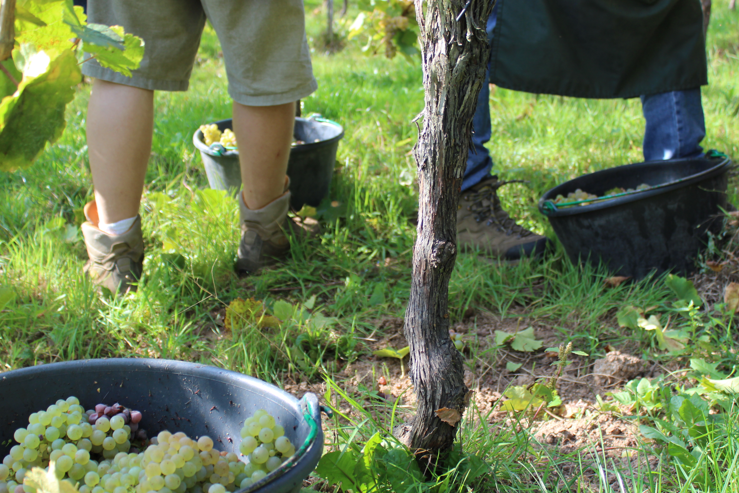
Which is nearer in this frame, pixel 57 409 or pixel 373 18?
pixel 57 409

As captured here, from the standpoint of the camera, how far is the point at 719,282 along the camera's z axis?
1953 mm

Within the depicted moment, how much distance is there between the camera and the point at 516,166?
9.93 ft

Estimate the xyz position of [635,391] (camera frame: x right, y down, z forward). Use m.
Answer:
(0.60, 0.33, 1.48)

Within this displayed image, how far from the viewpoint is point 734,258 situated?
1.99 meters

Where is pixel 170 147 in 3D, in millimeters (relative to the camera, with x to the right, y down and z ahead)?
(-911, -453, 3044)

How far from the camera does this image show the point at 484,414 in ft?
4.89

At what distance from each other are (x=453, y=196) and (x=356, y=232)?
143 cm

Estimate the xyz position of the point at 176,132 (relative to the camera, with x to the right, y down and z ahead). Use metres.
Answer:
(-0.95, -0.56, 3.27)

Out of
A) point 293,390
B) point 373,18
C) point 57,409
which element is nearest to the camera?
point 57,409

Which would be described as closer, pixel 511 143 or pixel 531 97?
pixel 511 143

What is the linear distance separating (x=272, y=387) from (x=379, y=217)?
5.11 feet

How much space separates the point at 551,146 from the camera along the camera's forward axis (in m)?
3.19

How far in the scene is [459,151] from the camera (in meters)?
1.05

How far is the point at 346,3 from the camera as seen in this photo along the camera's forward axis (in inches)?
431

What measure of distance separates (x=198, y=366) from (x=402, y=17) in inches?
92.5

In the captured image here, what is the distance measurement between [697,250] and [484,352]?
840mm

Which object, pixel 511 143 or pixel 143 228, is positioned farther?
pixel 511 143

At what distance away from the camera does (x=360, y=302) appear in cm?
200

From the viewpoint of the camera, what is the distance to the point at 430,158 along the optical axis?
1053 millimetres

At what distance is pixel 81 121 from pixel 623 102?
3032mm

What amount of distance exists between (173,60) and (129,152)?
0.97ft

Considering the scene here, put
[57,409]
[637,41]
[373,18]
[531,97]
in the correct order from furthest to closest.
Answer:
[531,97], [373,18], [637,41], [57,409]
